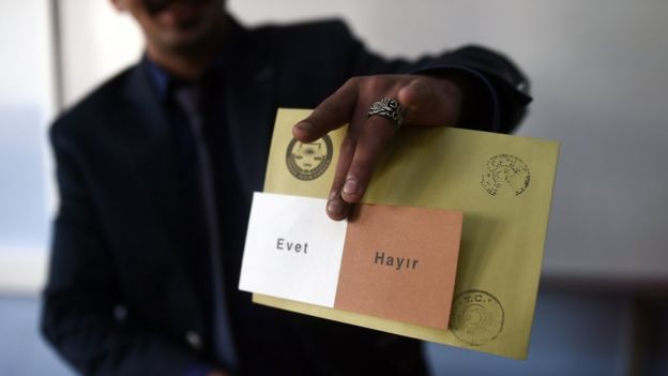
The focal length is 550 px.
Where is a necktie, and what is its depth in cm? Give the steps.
Position in the image: (211, 223)
Endpoints: (192, 86), (228, 366)
Span in the image = sqrt((228 - 192)^2 + (366 - 86)^2) = 282 px
Actual span ≈ 47.0 cm
Depth = focal length * actual span / span in the image = 550 * 47.0 / 282 = 91.7 cm
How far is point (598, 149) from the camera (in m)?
0.99
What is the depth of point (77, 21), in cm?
130.2
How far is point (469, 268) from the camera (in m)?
0.40
